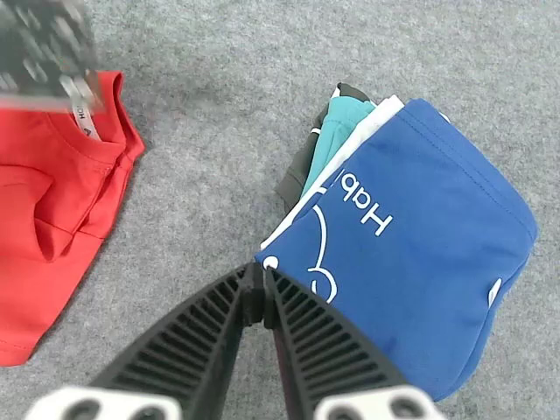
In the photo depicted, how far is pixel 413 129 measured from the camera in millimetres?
288

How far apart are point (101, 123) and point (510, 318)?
39.0cm

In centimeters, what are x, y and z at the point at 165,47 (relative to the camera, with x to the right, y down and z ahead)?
(-10.0, -13.3, 32.4)

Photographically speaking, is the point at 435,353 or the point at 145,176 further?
the point at 145,176

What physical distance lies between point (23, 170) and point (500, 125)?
43.0 centimetres

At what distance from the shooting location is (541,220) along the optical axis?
40.6 cm

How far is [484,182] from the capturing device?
0.945ft

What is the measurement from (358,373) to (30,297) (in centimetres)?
25.5

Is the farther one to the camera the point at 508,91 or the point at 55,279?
the point at 508,91

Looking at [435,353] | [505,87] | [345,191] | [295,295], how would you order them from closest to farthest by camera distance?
1. [295,295]
2. [435,353]
3. [345,191]
4. [505,87]

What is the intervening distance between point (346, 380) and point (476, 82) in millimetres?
412

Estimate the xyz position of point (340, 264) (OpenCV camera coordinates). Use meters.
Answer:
(0.036, 0.037, 0.271)

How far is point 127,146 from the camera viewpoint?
291 millimetres

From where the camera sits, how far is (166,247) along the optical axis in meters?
0.298

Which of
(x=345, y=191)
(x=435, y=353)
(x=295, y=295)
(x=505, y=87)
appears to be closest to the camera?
(x=295, y=295)

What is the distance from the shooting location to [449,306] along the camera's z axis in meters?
0.262

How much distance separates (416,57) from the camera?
0.394m

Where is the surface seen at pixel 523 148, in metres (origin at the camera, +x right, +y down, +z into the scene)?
(0.246, -0.065, 0.415)

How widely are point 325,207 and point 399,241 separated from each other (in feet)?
0.192

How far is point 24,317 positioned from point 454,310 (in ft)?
0.917

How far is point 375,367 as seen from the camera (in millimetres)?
85

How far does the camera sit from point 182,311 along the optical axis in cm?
10.1
